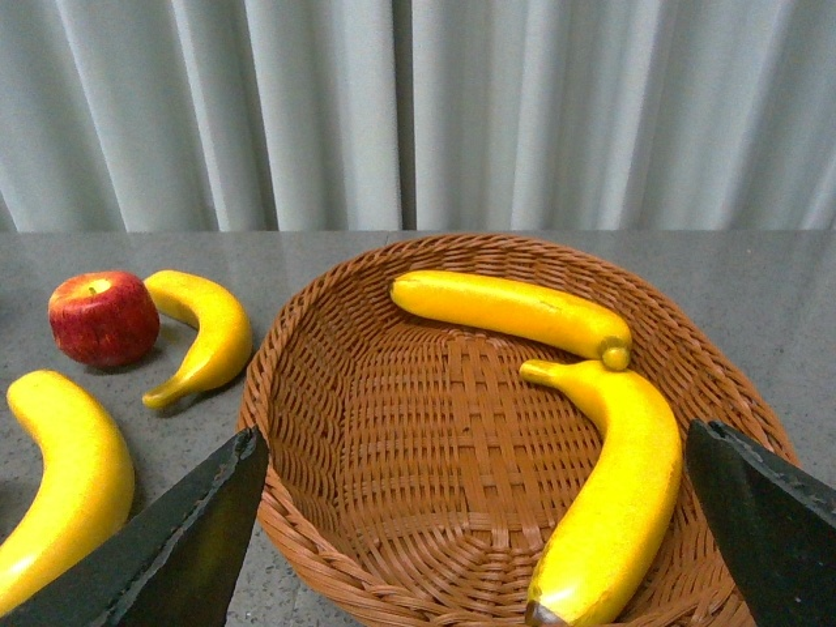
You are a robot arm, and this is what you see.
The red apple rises 2.5 inches from the tabletop.
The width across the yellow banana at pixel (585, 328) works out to 1.5 inches.
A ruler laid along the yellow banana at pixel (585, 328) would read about 6.9 inches.
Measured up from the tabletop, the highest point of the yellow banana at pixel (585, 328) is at 2.2 inches.
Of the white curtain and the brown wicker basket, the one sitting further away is the white curtain.
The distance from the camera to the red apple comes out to 14.3 inches.
